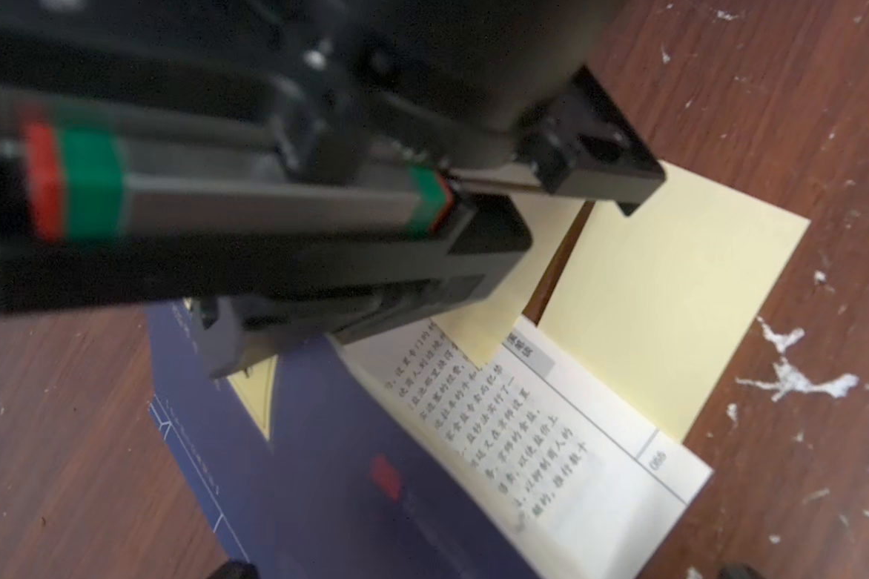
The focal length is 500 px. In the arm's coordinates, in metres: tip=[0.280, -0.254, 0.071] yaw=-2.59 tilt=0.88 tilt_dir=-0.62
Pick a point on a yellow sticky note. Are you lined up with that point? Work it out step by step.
Yellow sticky note: at (668, 277)
Going straight down, the gripper lands at: (569, 524)
Offset right in the picture ≈ 0.034 m
Offset up in the picture ≈ 0.065 m
Picture right, in the arm's axes = (cos(yaw), sin(yaw)) = (cos(-2.59), sin(-2.59)) = (-0.852, -0.524)
Picture up, in the arm's axes = (-sin(yaw), cos(yaw)) = (0.524, -0.852)
Move = offset right * picture right + offset up * picture up = 0.034 * (-0.852, -0.524) + 0.065 * (0.524, -0.852) = (0.005, -0.073) m
Target = tip + move = (0.280, -0.254) + (0.005, -0.073) = (0.285, -0.327) m
Distance to move = sqrt(0.005^2 + (-0.073)^2) = 0.073 m
Lined up (within 0.02 m)? 0.073 >= 0.02, so no
